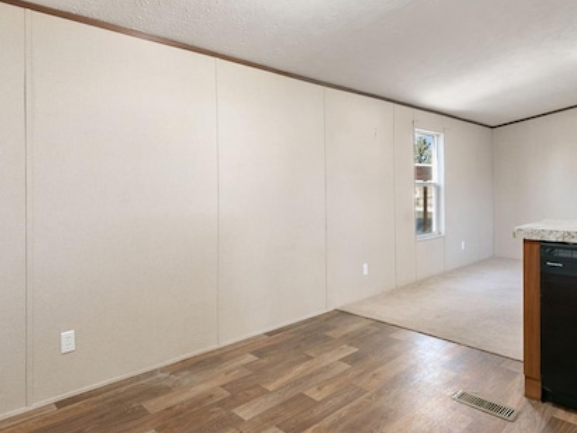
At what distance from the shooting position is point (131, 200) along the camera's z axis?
247cm

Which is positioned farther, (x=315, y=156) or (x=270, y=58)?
(x=315, y=156)

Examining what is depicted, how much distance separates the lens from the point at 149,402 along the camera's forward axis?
2256 mm

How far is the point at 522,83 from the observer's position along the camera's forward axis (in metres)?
4.69

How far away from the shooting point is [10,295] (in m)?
2.03

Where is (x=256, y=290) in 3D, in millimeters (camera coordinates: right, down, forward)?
(-287, 616, 3302)

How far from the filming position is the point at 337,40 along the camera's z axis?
292 cm

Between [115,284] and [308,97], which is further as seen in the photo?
[308,97]

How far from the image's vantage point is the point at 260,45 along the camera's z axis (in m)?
2.85

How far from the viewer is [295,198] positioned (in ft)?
11.8

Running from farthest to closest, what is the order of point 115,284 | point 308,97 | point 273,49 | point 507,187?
point 507,187, point 308,97, point 273,49, point 115,284

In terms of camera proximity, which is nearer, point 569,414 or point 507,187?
point 569,414

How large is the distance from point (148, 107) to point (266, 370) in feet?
6.45

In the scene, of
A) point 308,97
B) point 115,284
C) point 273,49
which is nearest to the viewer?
point 115,284

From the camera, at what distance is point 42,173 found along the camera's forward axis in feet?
6.89

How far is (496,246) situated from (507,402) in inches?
215

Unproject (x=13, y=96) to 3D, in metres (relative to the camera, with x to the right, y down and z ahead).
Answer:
(-1.53, -0.67, 1.97)

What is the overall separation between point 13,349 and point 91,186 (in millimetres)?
992

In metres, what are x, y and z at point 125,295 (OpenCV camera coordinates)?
(-1.07, 0.51, 2.48)

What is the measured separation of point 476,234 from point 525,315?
4.69 m

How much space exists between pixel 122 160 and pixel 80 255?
2.10 feet

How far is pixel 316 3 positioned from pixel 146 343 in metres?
2.50

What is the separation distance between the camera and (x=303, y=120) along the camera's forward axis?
11.9 ft
